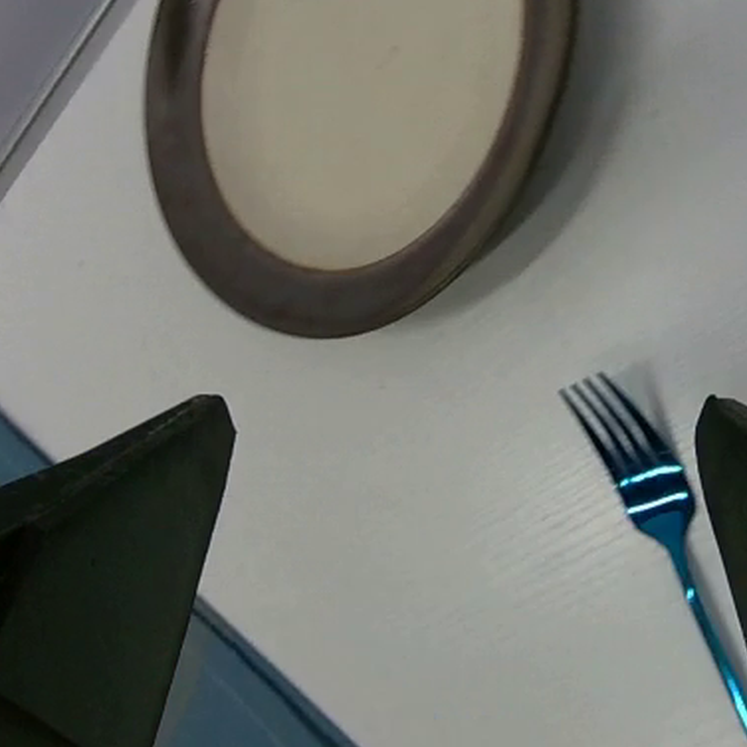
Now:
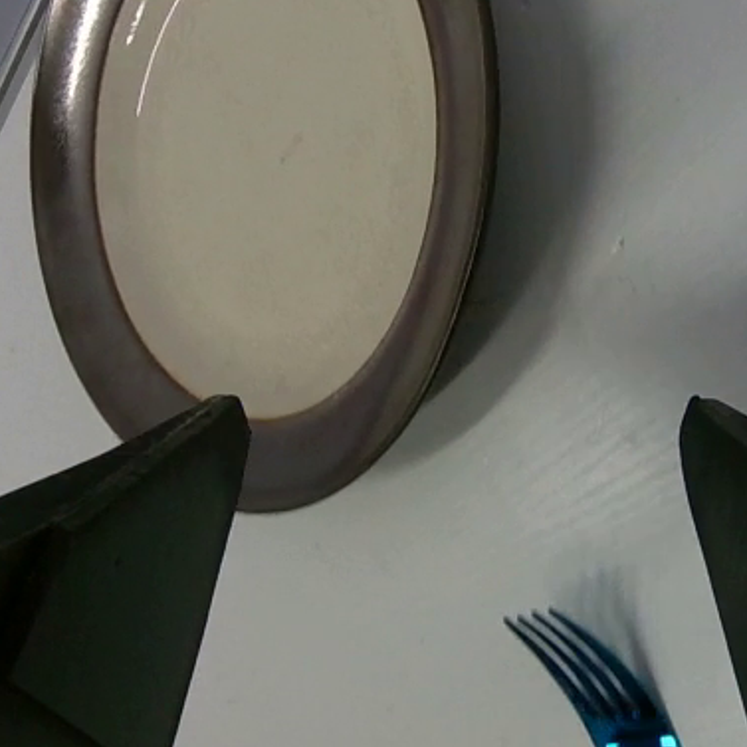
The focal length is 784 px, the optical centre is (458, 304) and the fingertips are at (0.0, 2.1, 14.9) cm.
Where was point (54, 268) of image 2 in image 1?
[161, 153]
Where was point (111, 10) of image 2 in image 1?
out of view
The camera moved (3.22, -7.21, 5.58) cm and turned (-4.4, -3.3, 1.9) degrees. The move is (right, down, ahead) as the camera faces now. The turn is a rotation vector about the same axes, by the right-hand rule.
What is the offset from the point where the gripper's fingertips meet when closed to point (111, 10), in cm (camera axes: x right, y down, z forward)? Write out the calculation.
Same point in image 1: out of view, so can't triangulate
Estimated depth ≈ 30.3 cm
Right of the camera ≈ -13.6 cm
Down from the camera ≈ -11.5 cm
Offset = (right, down, depth) − fingertips = (-13.6, -11.5, 30.3) − (0.0, 2.1, 14.9) = (-13.6, -13.6, 15.4) cm
Between the fingers? no
